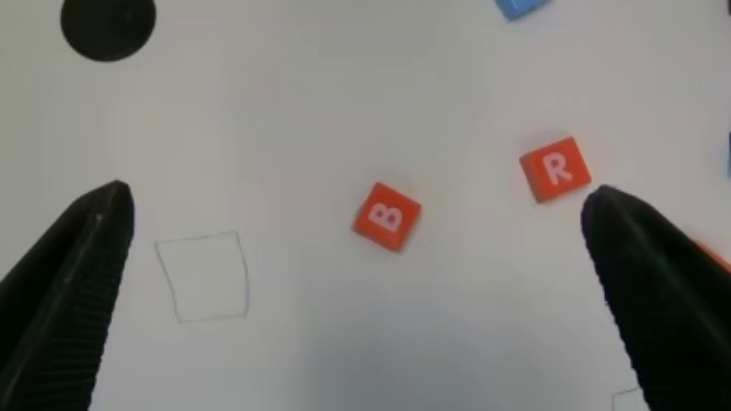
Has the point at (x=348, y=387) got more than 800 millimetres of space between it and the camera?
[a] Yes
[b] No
b

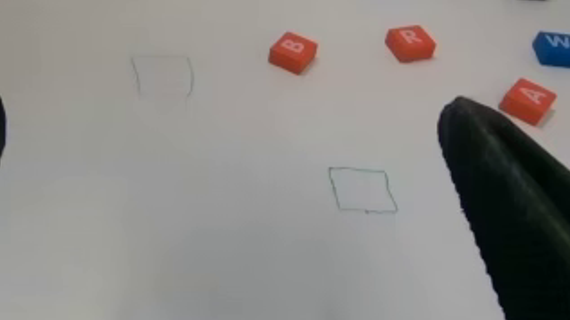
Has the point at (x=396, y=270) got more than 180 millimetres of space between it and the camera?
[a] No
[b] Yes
b

